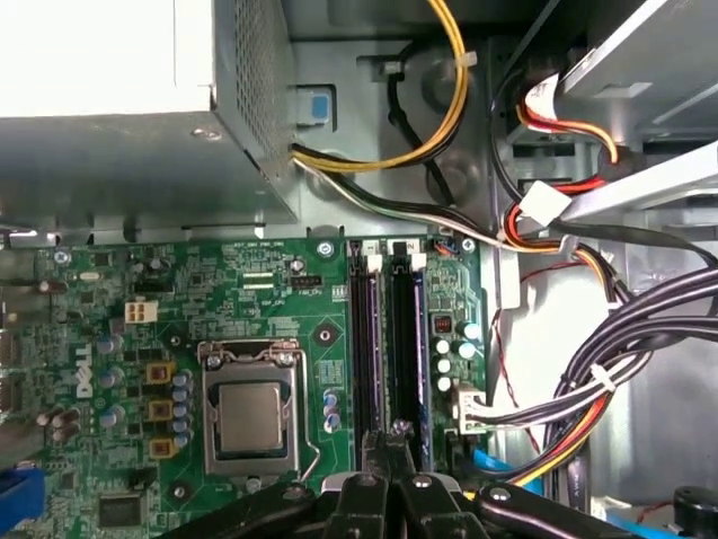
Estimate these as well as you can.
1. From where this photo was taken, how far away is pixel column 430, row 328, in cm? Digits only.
22
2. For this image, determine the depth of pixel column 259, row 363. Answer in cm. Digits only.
22
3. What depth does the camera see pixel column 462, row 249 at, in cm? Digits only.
23
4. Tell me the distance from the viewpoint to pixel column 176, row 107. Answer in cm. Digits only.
9
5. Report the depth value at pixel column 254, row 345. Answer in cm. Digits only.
22
